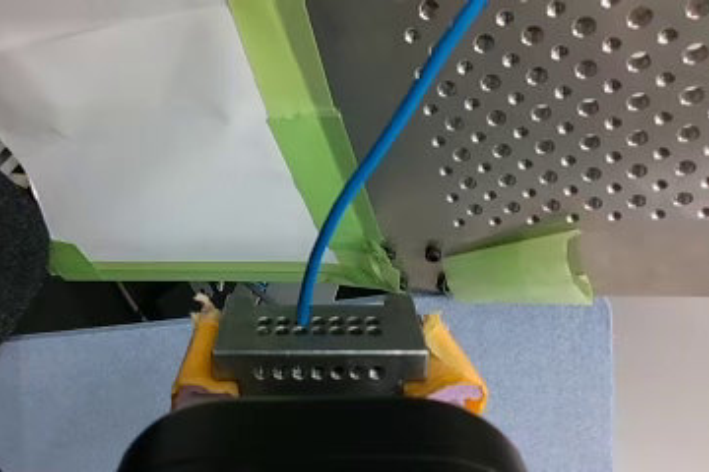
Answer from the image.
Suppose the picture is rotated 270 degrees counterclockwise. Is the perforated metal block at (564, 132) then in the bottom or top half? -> bottom
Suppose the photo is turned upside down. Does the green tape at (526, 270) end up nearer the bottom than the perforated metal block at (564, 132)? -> no
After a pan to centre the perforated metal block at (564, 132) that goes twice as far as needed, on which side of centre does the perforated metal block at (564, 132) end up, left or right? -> left
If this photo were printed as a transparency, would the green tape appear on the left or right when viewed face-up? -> right
